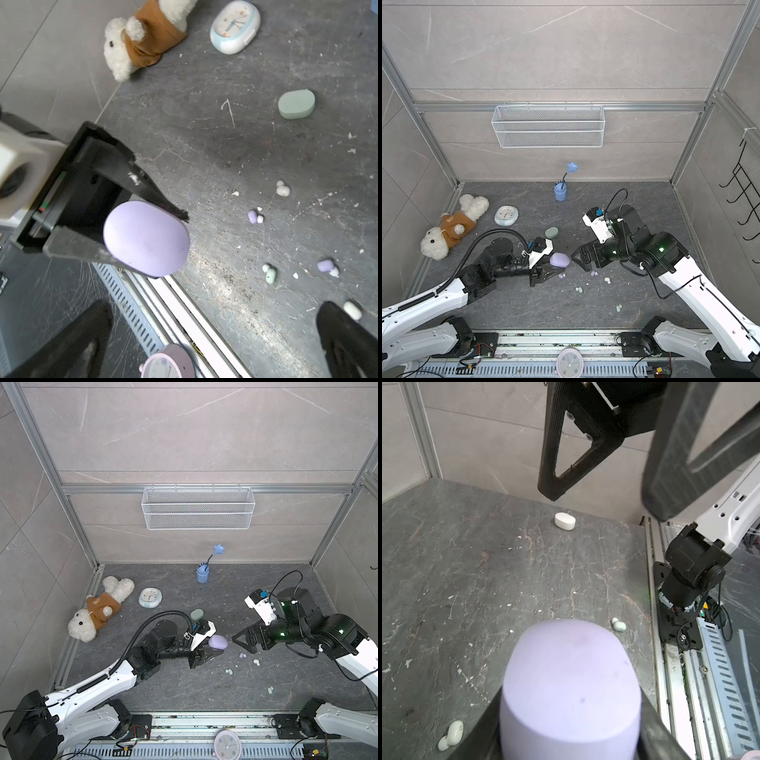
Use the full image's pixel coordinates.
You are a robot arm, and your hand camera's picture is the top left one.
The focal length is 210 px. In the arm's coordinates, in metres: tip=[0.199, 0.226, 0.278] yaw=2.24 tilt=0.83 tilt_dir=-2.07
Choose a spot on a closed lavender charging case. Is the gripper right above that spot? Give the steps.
Closed lavender charging case: pixel (146, 237)
Spot straight below the gripper: (282, 270)
Gap right in the picture ≈ -0.058 m
Gap up in the picture ≈ 0.035 m
Picture right, in the arm's axes = (cos(yaw), sin(yaw)) = (cos(2.24), sin(2.24)) = (-0.620, 0.784)
Picture up, in the arm's axes = (-sin(yaw), cos(yaw)) = (-0.784, -0.620)
Move = gap right · picture right + gap up · picture up = -0.058 · (-0.620, 0.784) + 0.035 · (-0.784, -0.620) = (0.009, -0.067) m
Target = tip + move = (0.199, 0.226) + (0.009, -0.067) = (0.208, 0.159) m
Length of the move = √(0.009² + (-0.067)²) = 0.068 m
Lined up (within 0.02 m)? 0.068 ≥ 0.02, so no
